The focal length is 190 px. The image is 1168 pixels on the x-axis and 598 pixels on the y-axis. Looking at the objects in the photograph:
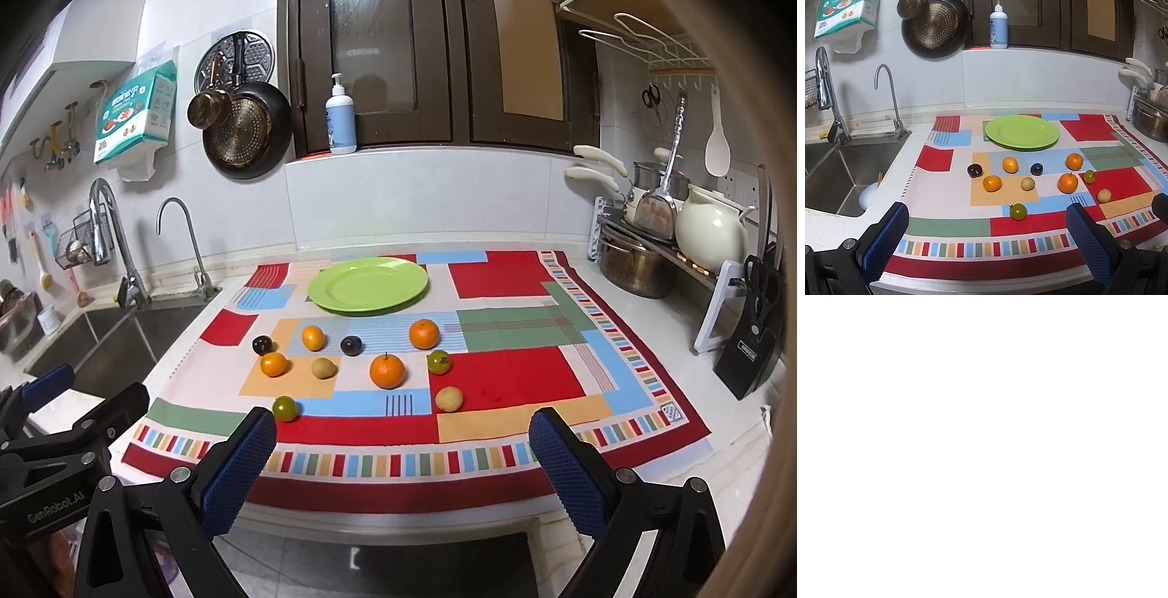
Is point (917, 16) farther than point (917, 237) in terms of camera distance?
Yes

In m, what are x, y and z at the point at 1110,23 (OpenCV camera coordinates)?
(0.541, -0.544, 0.560)

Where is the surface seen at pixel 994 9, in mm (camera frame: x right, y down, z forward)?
(27, -503, 554)

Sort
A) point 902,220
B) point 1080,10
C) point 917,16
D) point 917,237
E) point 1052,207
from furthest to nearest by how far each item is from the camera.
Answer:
1. point 1080,10
2. point 917,16
3. point 1052,207
4. point 917,237
5. point 902,220

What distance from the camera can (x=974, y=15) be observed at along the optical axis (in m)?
0.563

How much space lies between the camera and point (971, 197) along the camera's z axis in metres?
0.352

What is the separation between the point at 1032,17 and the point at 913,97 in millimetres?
544

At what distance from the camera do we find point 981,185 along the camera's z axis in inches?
15.03

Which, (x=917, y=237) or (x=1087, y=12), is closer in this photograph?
(x=917, y=237)

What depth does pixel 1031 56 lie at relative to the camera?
589 mm

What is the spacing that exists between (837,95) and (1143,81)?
1.272 m

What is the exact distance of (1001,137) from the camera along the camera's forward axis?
53.3 centimetres

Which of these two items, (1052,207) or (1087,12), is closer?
(1052,207)

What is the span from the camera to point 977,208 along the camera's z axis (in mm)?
327

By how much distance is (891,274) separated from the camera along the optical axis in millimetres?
203

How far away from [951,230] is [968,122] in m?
0.423

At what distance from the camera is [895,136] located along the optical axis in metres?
0.615

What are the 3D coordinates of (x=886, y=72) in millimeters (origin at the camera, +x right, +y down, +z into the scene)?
(-368, -277, 585)

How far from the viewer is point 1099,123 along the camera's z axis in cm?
63.9

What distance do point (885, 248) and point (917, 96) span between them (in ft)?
2.141

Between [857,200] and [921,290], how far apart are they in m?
0.582

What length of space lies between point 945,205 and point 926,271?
0.444 feet

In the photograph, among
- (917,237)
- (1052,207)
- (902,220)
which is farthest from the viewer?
(1052,207)
